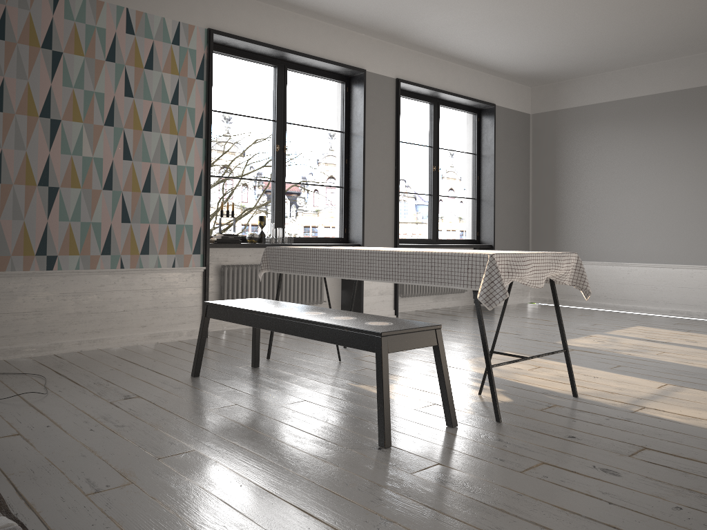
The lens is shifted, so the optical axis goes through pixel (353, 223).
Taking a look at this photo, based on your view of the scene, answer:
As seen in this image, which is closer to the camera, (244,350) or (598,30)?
(244,350)

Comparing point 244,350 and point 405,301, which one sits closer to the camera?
point 244,350

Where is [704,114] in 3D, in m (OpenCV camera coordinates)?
(3.96, -1.23, 6.89)

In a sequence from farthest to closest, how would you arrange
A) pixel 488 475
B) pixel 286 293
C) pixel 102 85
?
pixel 286 293, pixel 102 85, pixel 488 475

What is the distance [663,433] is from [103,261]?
151 inches

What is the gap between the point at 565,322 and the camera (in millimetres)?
6382

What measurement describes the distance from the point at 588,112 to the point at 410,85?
2609mm

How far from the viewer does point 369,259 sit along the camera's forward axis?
3.44 m

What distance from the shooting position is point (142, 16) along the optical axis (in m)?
4.83

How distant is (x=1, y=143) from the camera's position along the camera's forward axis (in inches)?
164

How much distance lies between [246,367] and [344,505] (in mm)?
2152

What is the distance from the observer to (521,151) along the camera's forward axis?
838 centimetres

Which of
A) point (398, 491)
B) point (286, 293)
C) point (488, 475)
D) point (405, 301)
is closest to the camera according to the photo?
point (398, 491)

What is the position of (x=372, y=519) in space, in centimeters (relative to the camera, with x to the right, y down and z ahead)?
(6, 89, 184)

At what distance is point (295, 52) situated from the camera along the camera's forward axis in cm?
578

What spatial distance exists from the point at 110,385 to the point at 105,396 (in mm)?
233

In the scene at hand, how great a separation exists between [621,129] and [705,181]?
1195mm

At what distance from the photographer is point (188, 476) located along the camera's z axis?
2154 mm

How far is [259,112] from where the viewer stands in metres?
42.2

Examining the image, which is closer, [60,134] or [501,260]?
[501,260]

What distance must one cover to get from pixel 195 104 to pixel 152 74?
42cm

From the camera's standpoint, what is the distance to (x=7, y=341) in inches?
164

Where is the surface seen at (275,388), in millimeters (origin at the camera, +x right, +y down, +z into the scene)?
(-441, 929, 3440)
